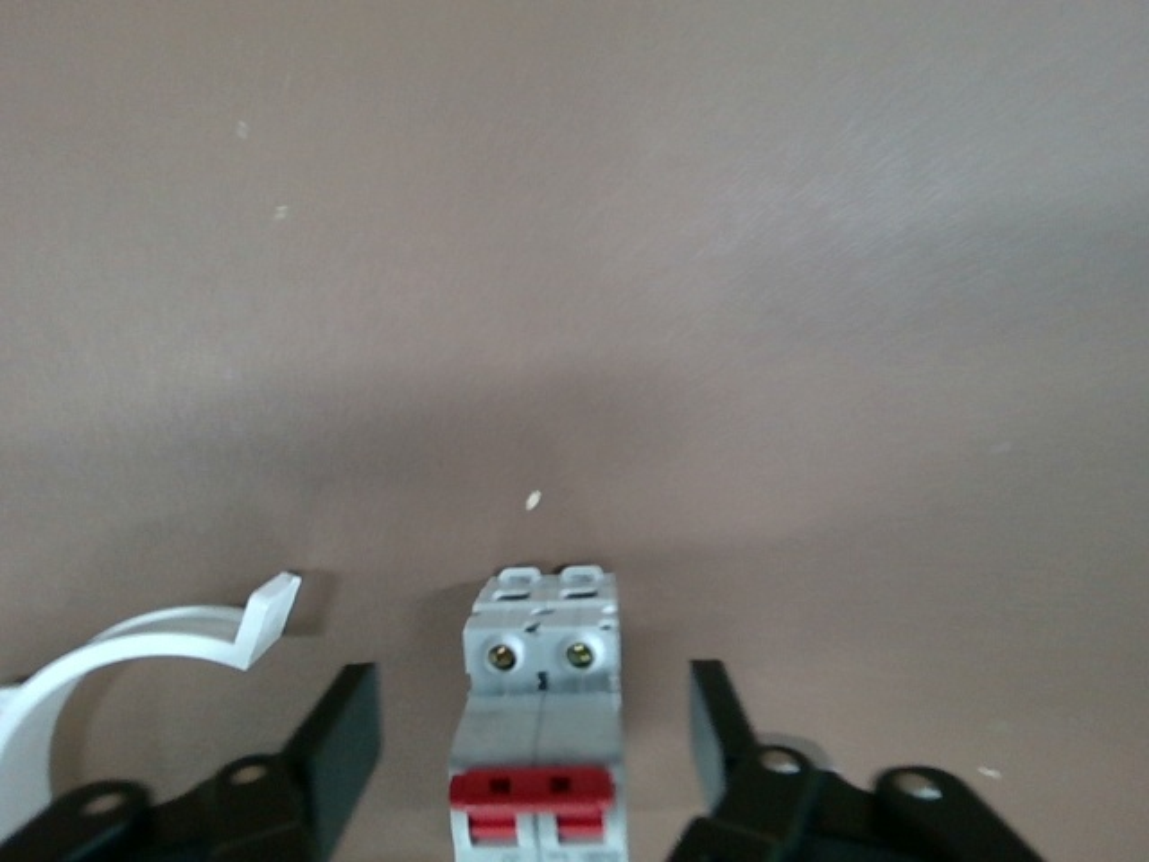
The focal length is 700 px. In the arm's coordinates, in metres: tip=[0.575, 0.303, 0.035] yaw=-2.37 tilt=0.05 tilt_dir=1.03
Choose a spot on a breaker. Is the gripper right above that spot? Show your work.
Breaker: pixel (539, 668)
Where the gripper would land: (533, 686)
Error right in the picture ≈ 0.001 m
Error up in the picture ≈ 0.006 m
Picture right, in the arm's axes = (cos(yaw), sin(yaw)) = (cos(-2.37), sin(-2.37)) = (-0.717, -0.697)
Picture up, in the arm's axes = (-sin(yaw), cos(yaw)) = (0.697, -0.717)
Move = error right · picture right + error up · picture up = 0.001 · (-0.717, -0.697) + 0.006 · (0.697, -0.717) = (0.003, -0.005) m
Goal = tip + move = (0.575, 0.303) + (0.003, -0.005) = (0.578, 0.298) m
Length of the move = √(0.003² + (-0.005)²) = 0.006 m
Lined up (within 0.02 m)? 0.006 < 0.02, so yes
